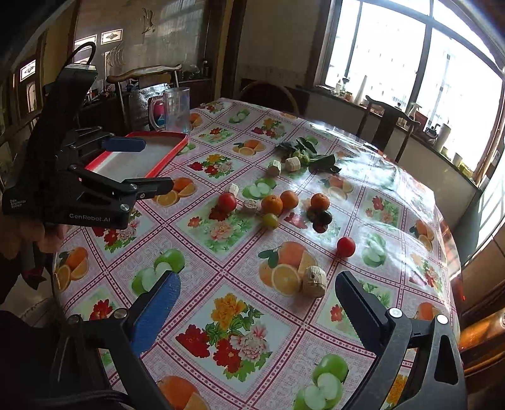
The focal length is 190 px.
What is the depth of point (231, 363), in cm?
16.5
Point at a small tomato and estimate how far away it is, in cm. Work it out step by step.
Position in the image: (346, 247)
Edges: (345, 258), (346, 236)
Span in pixels = sqrt((346 - 345)^2 + (258 - 236)^2) = 22 px
True span ≈ 3.3 cm
Distance = focal length * true span / span in pixels = 190 * 3.3 / 22 = 28.5 cm
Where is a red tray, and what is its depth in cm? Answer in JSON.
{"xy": [151, 158], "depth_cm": 41.7}
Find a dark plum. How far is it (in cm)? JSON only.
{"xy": [323, 218], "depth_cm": 32.6}
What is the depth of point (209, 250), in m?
0.267
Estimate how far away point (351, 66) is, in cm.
118.5
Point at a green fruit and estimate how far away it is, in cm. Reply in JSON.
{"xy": [270, 220], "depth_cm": 29.8}
